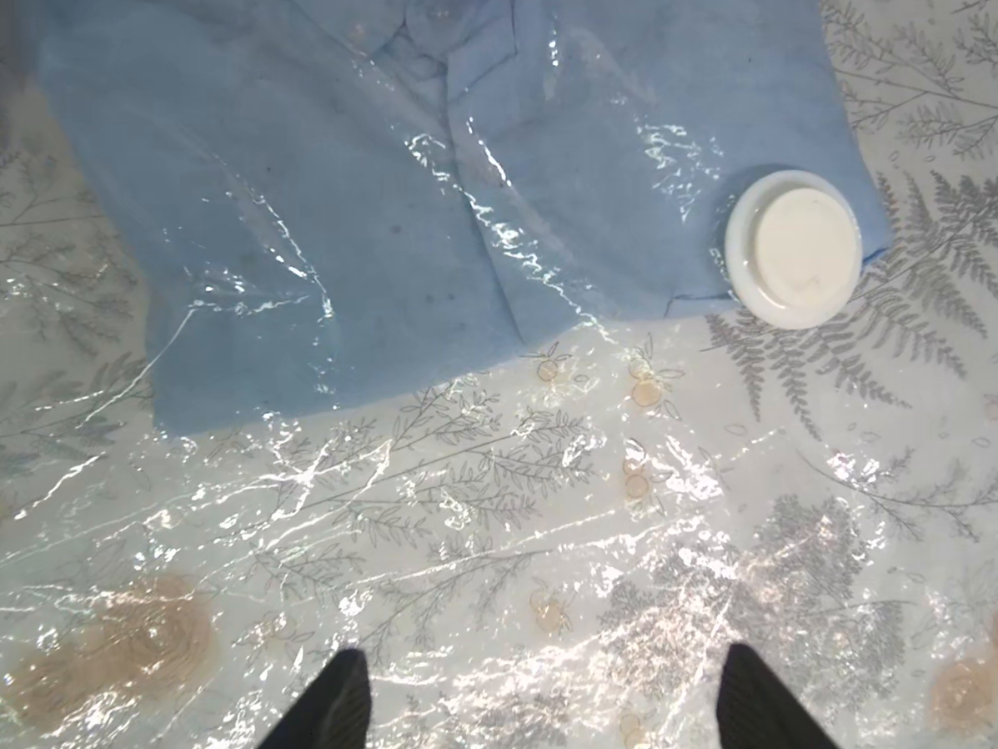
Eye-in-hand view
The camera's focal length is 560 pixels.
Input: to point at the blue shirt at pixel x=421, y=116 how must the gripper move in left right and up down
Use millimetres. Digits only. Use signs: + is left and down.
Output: [+46, -65]
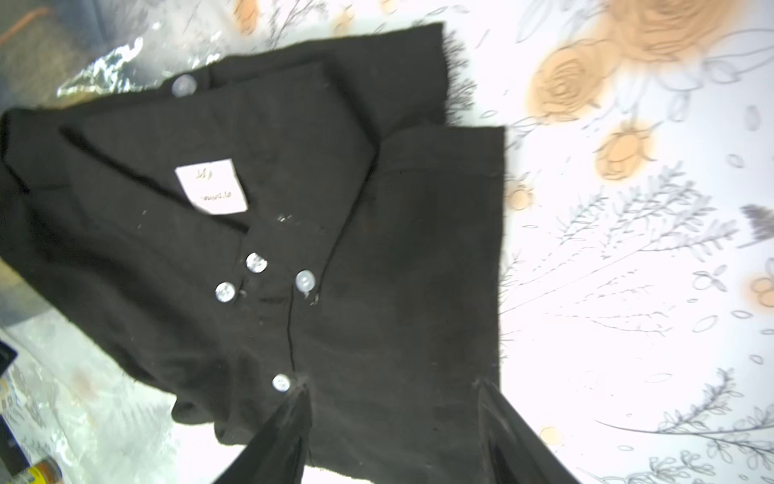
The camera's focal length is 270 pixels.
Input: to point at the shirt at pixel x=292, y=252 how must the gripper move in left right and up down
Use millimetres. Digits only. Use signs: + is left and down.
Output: [+57, -15]
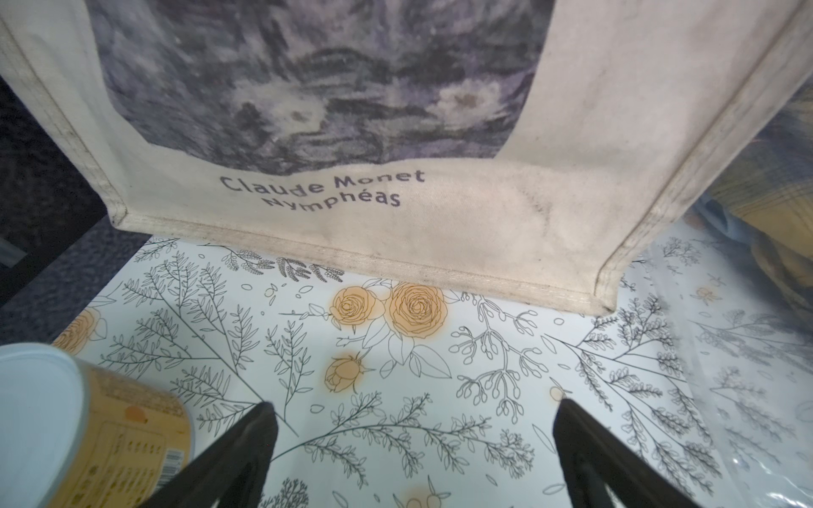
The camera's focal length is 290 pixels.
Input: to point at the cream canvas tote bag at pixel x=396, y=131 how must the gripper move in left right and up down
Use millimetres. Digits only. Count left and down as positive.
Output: [+5, -77]
